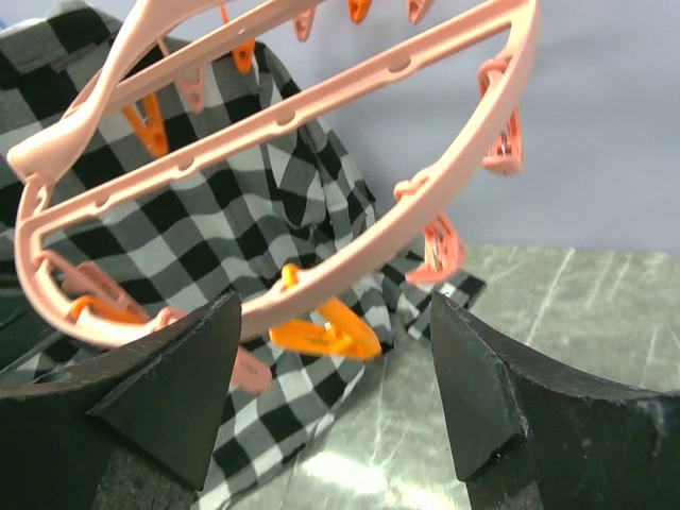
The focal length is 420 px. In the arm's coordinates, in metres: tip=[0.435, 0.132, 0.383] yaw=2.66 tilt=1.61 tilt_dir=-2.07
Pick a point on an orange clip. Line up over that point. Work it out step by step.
Orange clip: at (345, 335)
Going straight down, the gripper lands at: (486, 508)
Error right in the picture: about -0.012 m
Error up in the picture: about 0.013 m
Picture right, in the arm's axes = (cos(yaw), sin(yaw)) = (cos(2.66), sin(2.66)) = (-0.886, 0.463)
Picture up, in the arm's axes = (-sin(yaw), cos(yaw)) = (-0.463, -0.886)
Move = error right * picture right + error up * picture up = -0.012 * (-0.886, 0.463) + 0.013 * (-0.463, -0.886) = (0.005, -0.017) m
Goal = tip + move = (0.435, 0.132) + (0.005, -0.017) = (0.440, 0.115) m
Distance to move = sqrt(0.005^2 + (-0.017)^2) = 0.018 m
Already lined up (within 0.02 m)? 0.018 < 0.02, so yes
